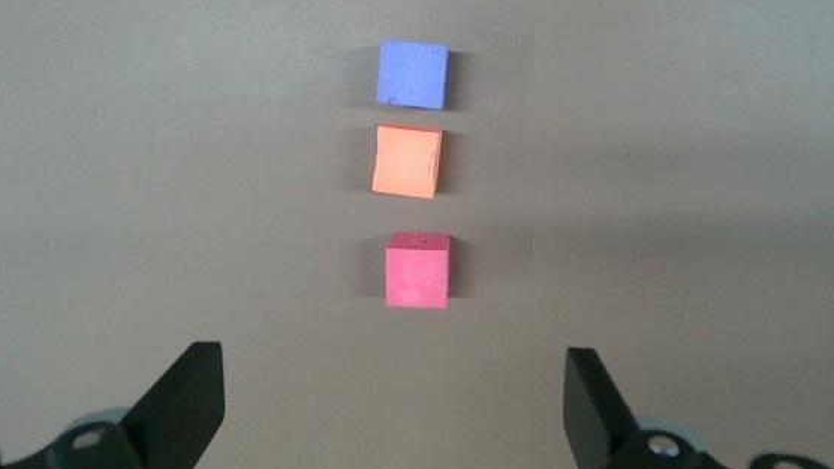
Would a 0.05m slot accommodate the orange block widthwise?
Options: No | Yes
No
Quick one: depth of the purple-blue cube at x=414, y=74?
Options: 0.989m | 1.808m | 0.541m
0.541m
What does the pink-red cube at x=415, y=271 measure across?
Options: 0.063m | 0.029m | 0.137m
0.063m
